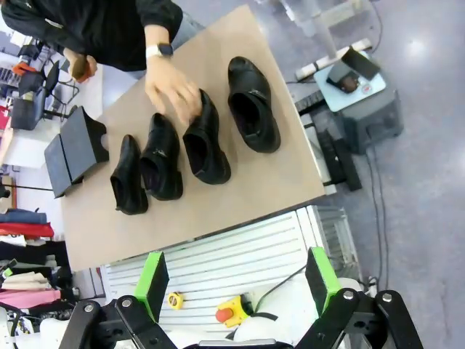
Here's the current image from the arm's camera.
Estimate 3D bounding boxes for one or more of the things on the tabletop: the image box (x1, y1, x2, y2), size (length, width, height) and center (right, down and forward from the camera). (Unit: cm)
1. black shoe: [228, 57, 280, 153]; [26.2, 8.3, 9.6]; [4.5, -17.4, 58.2] cm
2. black shoe: [183, 89, 231, 185]; [24.2, 8.0, 9.6]; [-6.9, -9.1, 64.1] cm
3. black shoe: [140, 113, 183, 201]; [26.5, 7.3, 9.2]; [-19.8, -6.0, 71.5] cm

